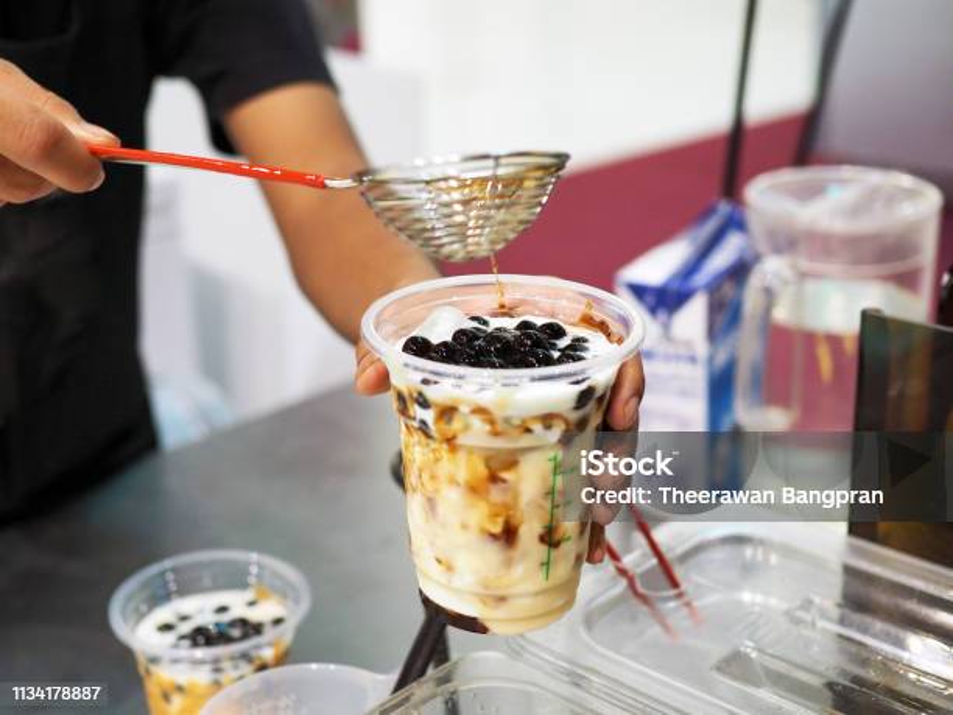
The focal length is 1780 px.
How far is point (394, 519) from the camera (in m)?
1.125
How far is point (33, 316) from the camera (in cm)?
122.6
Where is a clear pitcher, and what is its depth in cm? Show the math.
Position in the image: (826, 285)
Edges: (763, 429), (879, 170)
Size in the image = sqrt((879 - 763)^2 + (429 - 170)^2) = 284 px
Real size ≈ 18.9 cm
Distance from the camera = focal length * real size / size in the image = 1780 * 18.9 / 284 = 118.5 cm
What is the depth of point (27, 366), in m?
1.230
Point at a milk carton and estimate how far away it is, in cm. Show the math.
Position in the image: (690, 321)
Edges: (679, 430), (707, 211)
Size in the image = sqrt((707 - 679)^2 + (430 - 211)^2) = 221 px
Real size ≈ 13.9 cm
Distance from the camera = focal length * real size / size in the image = 1780 * 13.9 / 221 = 112.0 cm
